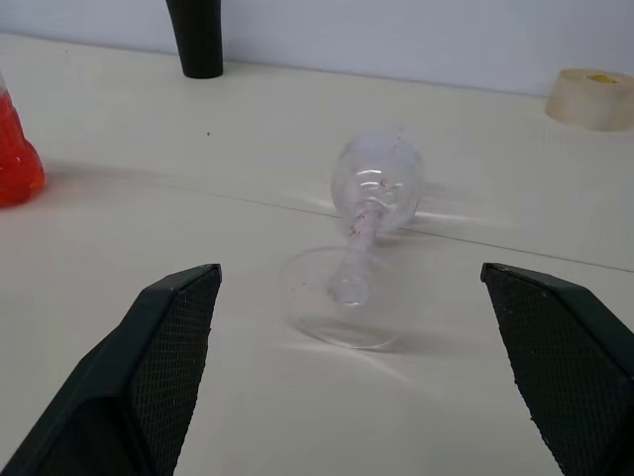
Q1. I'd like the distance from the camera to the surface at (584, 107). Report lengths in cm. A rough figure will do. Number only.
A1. 48

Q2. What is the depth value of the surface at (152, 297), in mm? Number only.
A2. 74

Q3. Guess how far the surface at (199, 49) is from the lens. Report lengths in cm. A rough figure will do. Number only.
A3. 55

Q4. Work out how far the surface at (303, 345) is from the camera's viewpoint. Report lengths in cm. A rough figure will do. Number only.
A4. 22

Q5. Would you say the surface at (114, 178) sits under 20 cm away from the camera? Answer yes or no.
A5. no

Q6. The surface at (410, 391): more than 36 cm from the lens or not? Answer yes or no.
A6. no

